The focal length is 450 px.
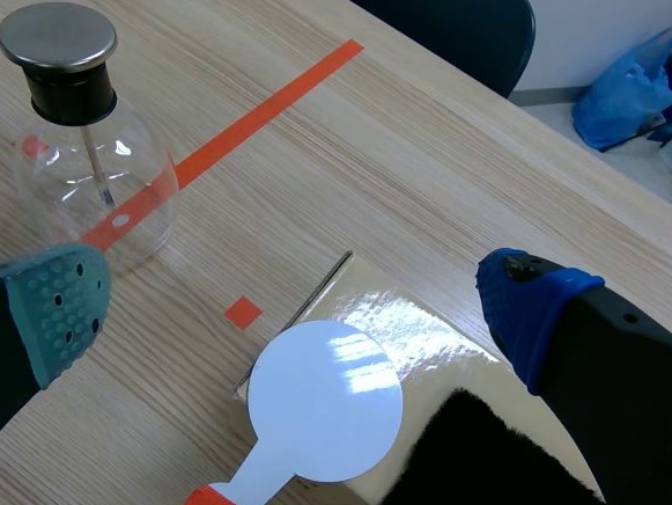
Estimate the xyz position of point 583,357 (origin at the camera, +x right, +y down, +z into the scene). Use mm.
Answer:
(45, 19, 82)

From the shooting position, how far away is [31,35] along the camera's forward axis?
203mm

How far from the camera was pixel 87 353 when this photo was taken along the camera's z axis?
11.19 inches

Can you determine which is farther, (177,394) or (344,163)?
(344,163)

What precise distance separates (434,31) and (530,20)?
10.8 cm

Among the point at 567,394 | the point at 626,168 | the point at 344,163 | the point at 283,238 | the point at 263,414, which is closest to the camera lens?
the point at 567,394

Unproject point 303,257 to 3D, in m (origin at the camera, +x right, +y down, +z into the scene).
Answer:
(-0.025, 0.004, 0.353)

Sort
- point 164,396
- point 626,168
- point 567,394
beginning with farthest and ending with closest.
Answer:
point 626,168
point 164,396
point 567,394

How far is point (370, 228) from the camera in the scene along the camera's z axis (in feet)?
1.248

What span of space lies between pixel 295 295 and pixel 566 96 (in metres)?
1.728

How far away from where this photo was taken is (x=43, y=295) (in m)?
0.088

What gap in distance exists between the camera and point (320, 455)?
0.187 meters

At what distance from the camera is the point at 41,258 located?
0.292 feet

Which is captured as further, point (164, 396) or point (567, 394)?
point (164, 396)

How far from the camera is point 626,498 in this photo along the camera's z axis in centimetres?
7.2

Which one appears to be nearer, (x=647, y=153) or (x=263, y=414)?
(x=263, y=414)

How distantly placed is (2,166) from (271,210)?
0.204 m

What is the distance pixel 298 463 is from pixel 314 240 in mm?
202

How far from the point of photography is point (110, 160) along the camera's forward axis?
0.825 ft

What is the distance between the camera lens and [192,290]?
321mm

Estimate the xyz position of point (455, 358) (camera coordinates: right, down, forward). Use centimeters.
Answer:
(5.8, 5.2, 22.2)

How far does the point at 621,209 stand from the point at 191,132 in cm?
43.2

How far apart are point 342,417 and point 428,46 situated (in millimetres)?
492
